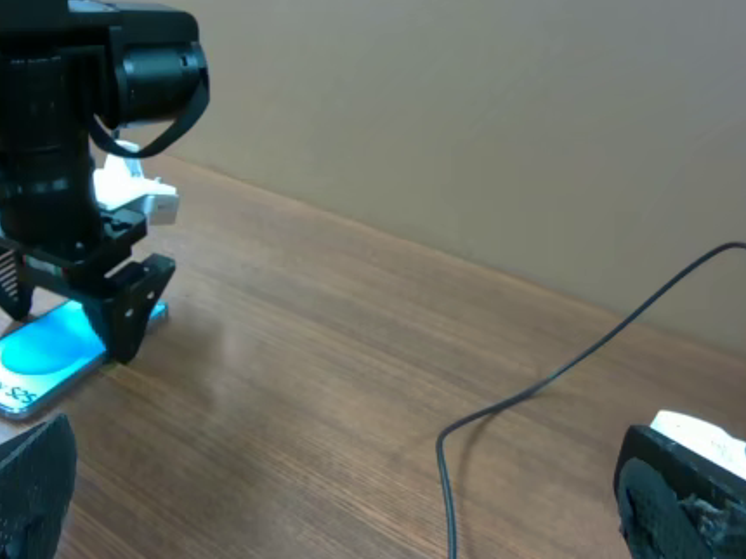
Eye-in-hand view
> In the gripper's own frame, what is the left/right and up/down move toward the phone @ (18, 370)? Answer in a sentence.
To center the phone @ (18, 370) on the tool axis, the gripper moves 0.210 m to the left and 0.148 m down.
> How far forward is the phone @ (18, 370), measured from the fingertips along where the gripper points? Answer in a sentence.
Counting only the direction the gripper points, the phone @ (18, 370) is ahead of the jaw tips by 0.216 m.
